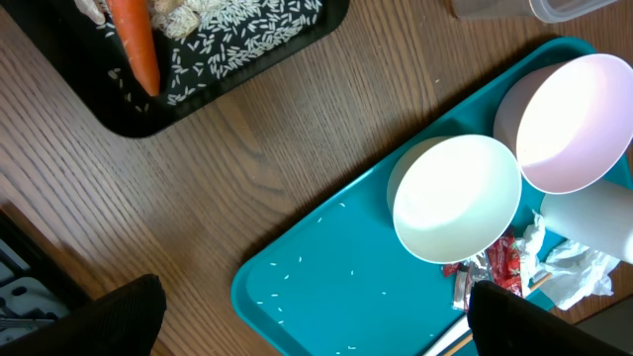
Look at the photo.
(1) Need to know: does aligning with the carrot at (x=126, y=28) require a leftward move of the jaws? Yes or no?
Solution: yes
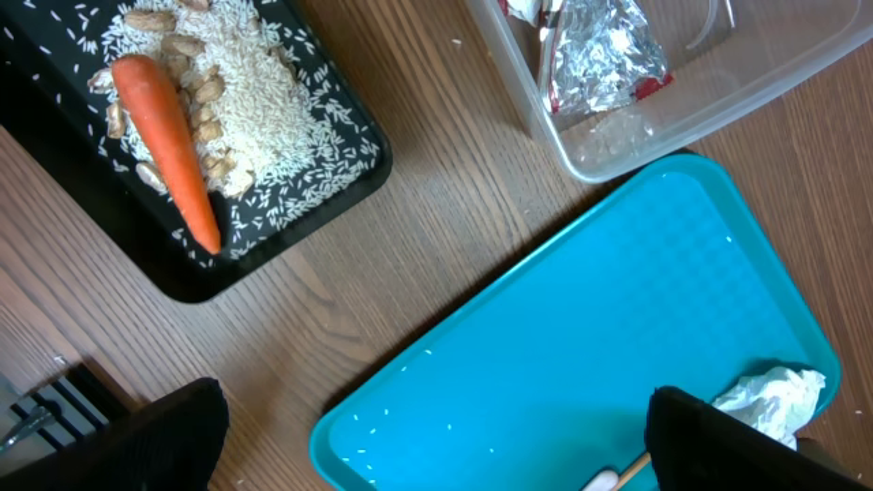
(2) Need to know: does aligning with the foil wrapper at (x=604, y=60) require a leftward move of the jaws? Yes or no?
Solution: no
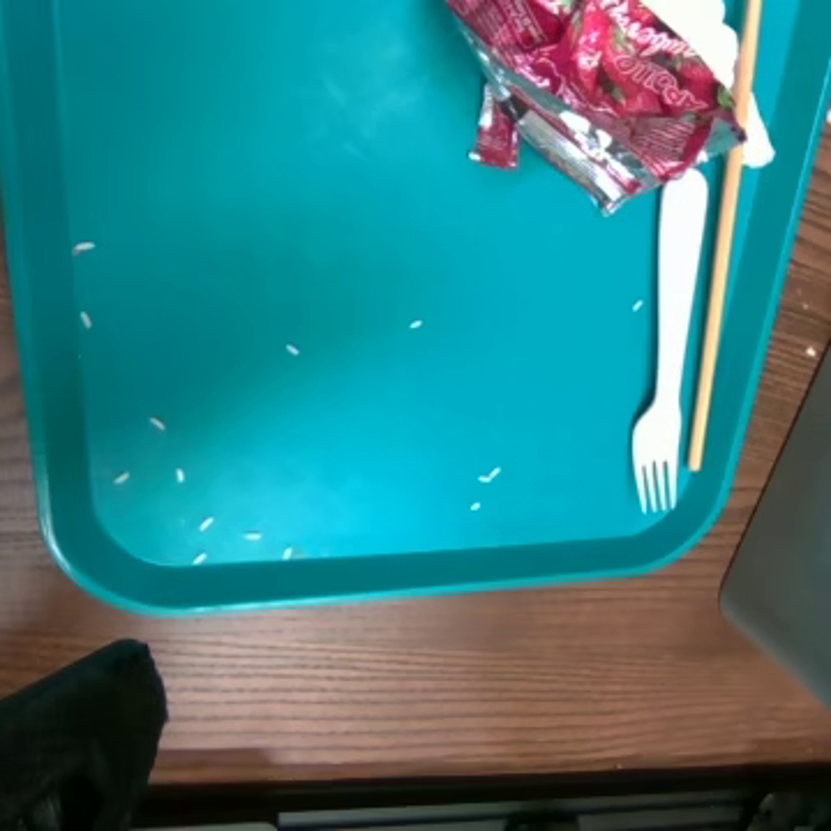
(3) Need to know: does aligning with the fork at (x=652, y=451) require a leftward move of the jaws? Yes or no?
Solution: no
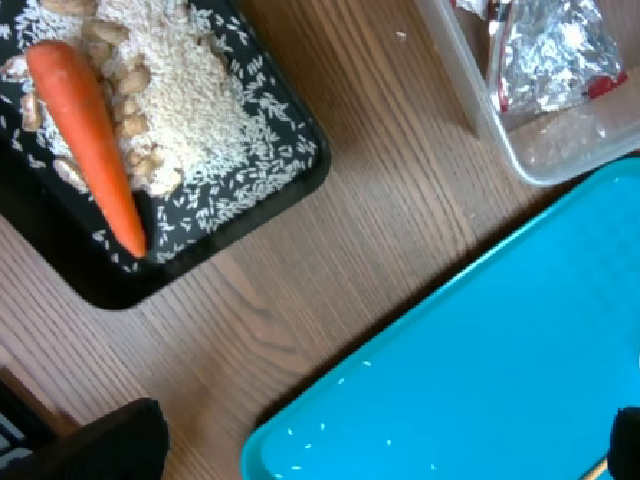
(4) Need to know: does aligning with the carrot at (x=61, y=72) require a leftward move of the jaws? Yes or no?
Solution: yes
